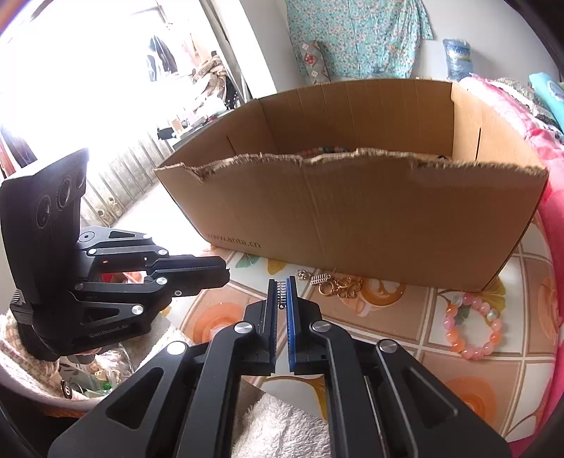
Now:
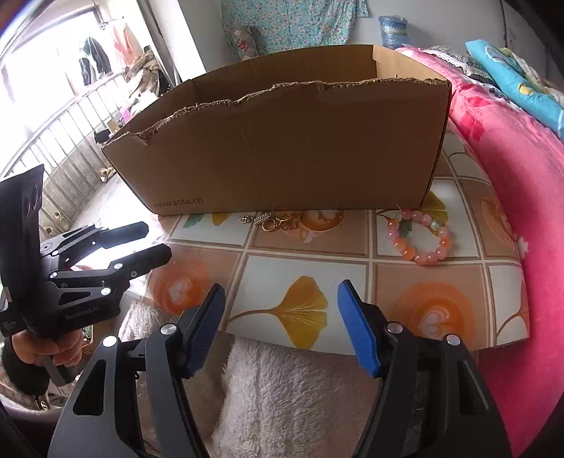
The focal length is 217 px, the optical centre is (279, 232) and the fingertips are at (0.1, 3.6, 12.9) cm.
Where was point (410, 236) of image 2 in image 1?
[465, 324]
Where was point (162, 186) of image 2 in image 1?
[217, 221]
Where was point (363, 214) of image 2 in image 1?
[425, 293]
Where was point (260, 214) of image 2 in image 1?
[318, 272]
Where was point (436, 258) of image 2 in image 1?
[482, 353]
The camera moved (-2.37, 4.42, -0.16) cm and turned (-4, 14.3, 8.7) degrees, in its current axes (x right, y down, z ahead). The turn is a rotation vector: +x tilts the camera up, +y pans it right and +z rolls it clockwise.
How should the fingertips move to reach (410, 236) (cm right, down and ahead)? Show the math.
Match in image 1: (465, 324)
Lens distortion: too large to triangulate
Estimated depth ≈ 14.7 cm
Right of the camera ≈ 10.2 cm
Down from the camera ≈ 0.3 cm
From the fingertips = (right, down, depth) - fingertips = (10.2, 0.3, 14.7) - (0.1, 3.6, 12.9) = (10.1, -3.3, 1.8) cm
Between the fingers? no
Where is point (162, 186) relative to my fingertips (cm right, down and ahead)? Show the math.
Match in image 1: (217, 221)
Lens distortion: too large to triangulate
Estimated depth ≈ 18.8 cm
Right of the camera ≈ -11.5 cm
Down from the camera ≈ -4.6 cm
From the fingertips = (right, down, depth) - fingertips = (-11.5, -4.6, 18.8) - (0.1, 3.6, 12.9) = (-11.6, -8.2, 5.9) cm
Between the fingers? no
